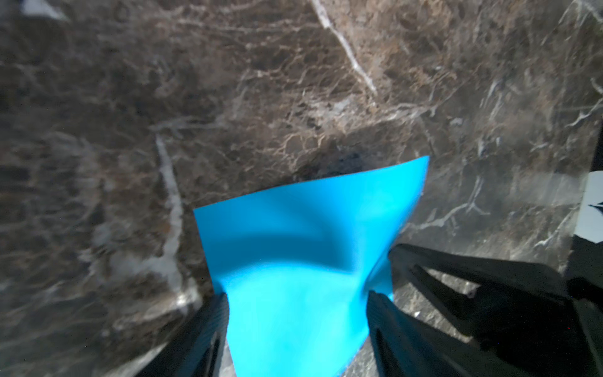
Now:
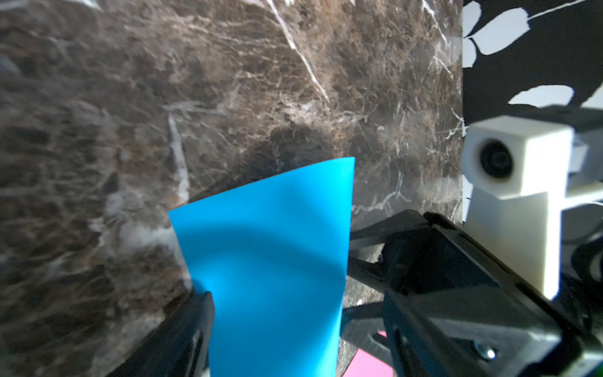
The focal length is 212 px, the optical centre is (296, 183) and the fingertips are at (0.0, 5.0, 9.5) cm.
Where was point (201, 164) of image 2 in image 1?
[196, 188]
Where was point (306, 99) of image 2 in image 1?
[341, 95]
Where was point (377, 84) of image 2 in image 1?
[460, 59]
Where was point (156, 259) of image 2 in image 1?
[149, 286]
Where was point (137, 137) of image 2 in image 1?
[121, 164]
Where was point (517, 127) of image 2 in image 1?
out of view
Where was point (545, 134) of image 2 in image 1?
out of view
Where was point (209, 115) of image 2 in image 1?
[206, 131]
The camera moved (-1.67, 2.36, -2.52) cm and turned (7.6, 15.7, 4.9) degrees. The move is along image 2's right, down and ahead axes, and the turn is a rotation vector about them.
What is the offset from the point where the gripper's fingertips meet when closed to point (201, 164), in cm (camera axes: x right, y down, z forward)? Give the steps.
Same point in image 1: (196, 188)
Lens distortion: small
Corrected for the turn = (196, 188) rotated by (-7.6, -15.7, -4.9) degrees = (112, 234)
Parallax in x = 112 − 201 = -89 px
Pixels from centre = 112 − 296 = -184 px
Depth = (focal length × move right − pixels from centre × move ahead) / parallax = (212 × (-1.67) − (-184) × (-2.52)) / (-89) = (-354.04 − 463.68) / (-89) = -817.72 / (-89) = 9.2 cm
Right of the camera = (x − centre x) × depth / focal length = (201 − 296) × 9.2 / 212 = -4.1 cm
Down from the camera = (y − centre y) × depth / focal length = (164 − 183) × 9.2 / 212 = -0.8 cm
From the fingertips = (right, down, depth) − fingertips = (-4.1, -0.8, 9.2) − (0.0, 5.0, 9.5) = (-4.1, -5.8, -0.3) cm
Between the fingers? no
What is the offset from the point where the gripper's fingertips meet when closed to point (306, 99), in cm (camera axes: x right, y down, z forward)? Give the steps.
Same point in image 1: (341, 95)
Lens distortion: small
Corrected for the turn = (341, 95) rotated by (-7.6, -15.7, -4.9) degrees = (276, 127)
Parallax in x = 276 − 306 = -30 px
Pixels from centre = 276 − 296 = -20 px
Depth = (focal length × move right − pixels from centre × move ahead) / parallax = (212 × (-1.67) − (-20) × (-2.52)) / (-30) = (-354.04 − 50.4) / (-30) = -404.44 / (-30) = 13.5 cm
Right of the camera ≈ 0.7 cm
Down from the camera ≈ -5.0 cm
From the fingertips = (right, down, depth) − fingertips = (0.7, -5.0, 13.5) − (0.0, 5.0, 9.5) = (0.7, -10.0, 4.0) cm
Between the fingers? no
